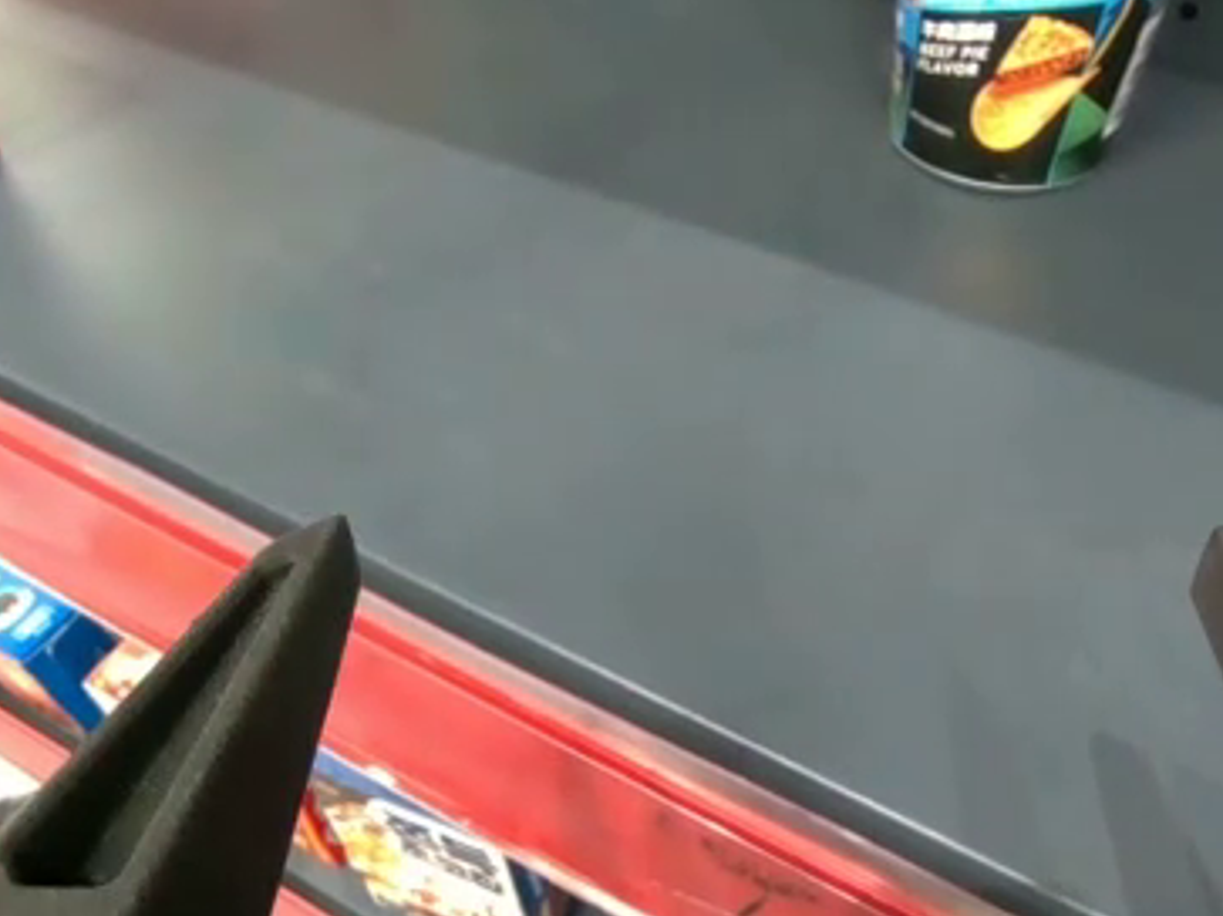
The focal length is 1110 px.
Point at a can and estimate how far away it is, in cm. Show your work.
Location: (1022, 55)
Opposite edges: (894, 89), (1130, 89)
Size in the image = 1130 − 894 = 236 px
Actual size ≈ 6.9 cm
Distance from the camera = focal length × actual size ÷ size in the image = 1110 × 6.9 ÷ 236 = 32.5 cm
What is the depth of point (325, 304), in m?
0.300
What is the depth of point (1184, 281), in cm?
30.6
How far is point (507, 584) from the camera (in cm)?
23.9
